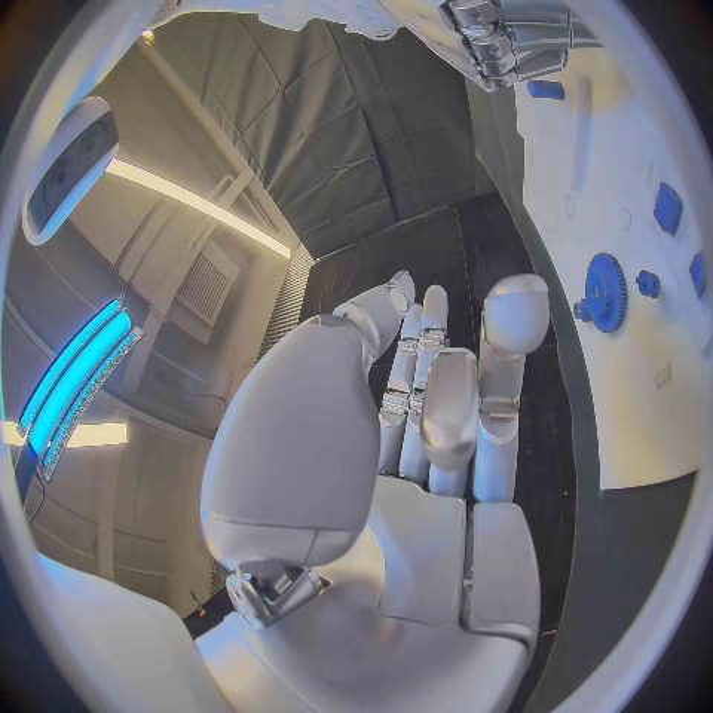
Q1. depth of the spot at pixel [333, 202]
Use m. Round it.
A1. Depth: 1.09 m.

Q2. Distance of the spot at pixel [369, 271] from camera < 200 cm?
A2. Yes

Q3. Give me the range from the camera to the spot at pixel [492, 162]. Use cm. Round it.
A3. That's 36 cm.

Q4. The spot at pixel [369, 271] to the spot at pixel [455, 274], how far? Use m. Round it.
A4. Around 0.49 m, point to point.

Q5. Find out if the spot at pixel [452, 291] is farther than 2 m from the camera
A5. No

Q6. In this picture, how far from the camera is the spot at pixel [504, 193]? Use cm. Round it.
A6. 34 cm from the camera.

